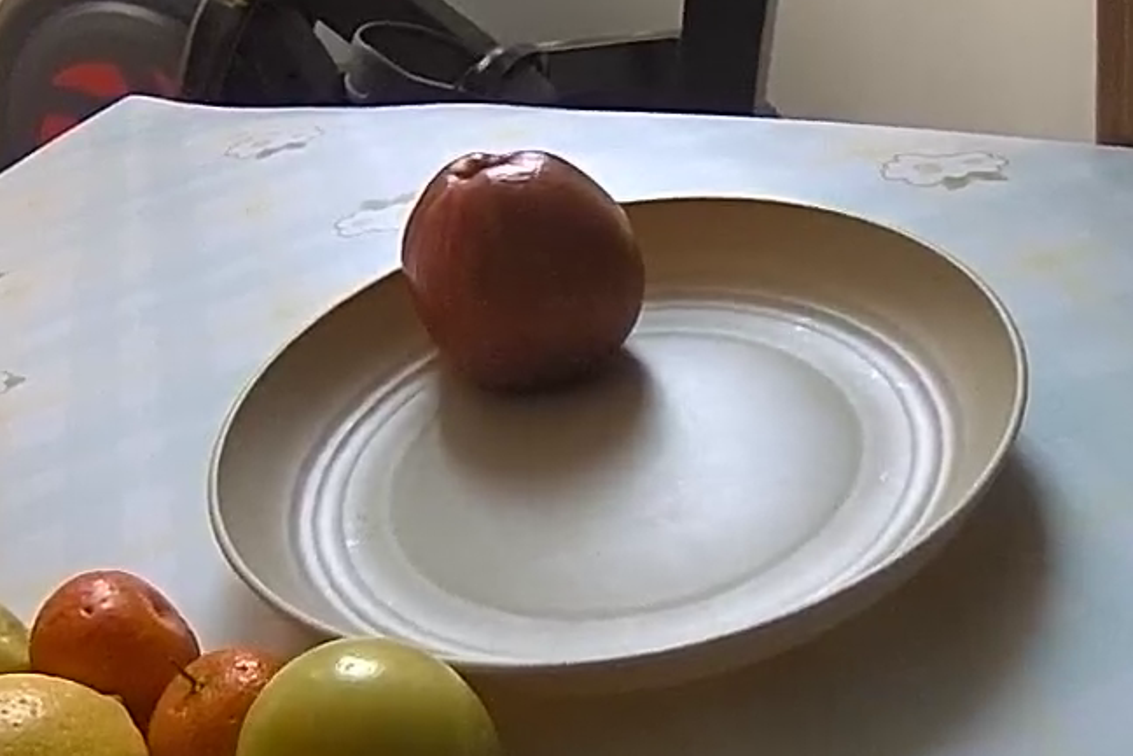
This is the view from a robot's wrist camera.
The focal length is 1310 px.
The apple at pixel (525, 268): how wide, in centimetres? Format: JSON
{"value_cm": 6.0}

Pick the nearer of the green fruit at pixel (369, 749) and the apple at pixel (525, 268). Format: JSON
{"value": "green fruit"}

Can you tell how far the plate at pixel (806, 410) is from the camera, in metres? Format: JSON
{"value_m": 0.325}

